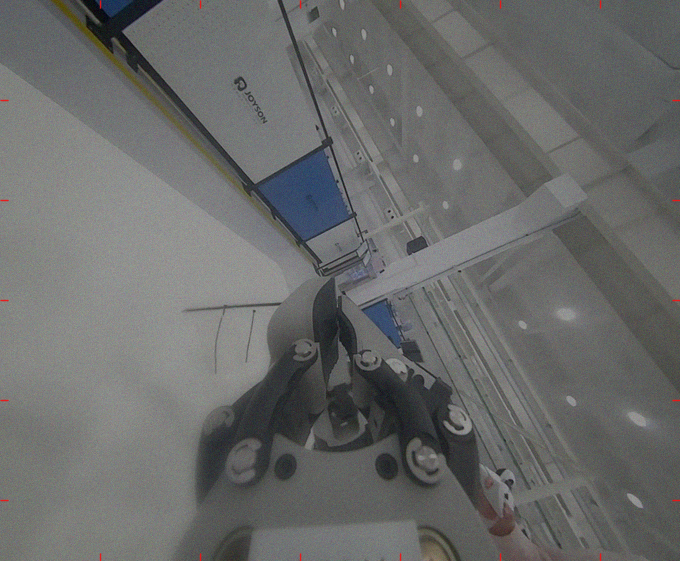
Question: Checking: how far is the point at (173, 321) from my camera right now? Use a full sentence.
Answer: Judging by eye, the point at (173, 321) is 0.3m from the camera.

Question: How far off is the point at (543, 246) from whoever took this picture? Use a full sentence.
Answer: From where the picture was taken, the point at (543, 246) is about 3.0m away.

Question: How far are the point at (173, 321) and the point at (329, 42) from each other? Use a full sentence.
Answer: The actual distance between the point at (173, 321) and the point at (329, 42) is close to 6.3m.

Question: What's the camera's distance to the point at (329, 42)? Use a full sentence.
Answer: From where the picture was taken, the point at (329, 42) is about 4.5m away.

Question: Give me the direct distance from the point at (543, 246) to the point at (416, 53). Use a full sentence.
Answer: The Euclidean distance from the point at (543, 246) to the point at (416, 53) measures 3.3m.

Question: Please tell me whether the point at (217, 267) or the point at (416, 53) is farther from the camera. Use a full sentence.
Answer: Comparing the point at (217, 267) with the point at (416, 53), the object at greater depth is the point at (416, 53).

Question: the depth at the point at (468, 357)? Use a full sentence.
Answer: From where the picture was taken, the point at (468, 357) is about 4.2m away.

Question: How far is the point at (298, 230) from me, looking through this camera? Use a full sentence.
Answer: From where the picture was taken, the point at (298, 230) is about 2.4m away.

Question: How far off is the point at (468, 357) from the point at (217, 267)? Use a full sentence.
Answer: A string stretched from the point at (217, 267) to the point at (468, 357) would measure 4.8m.

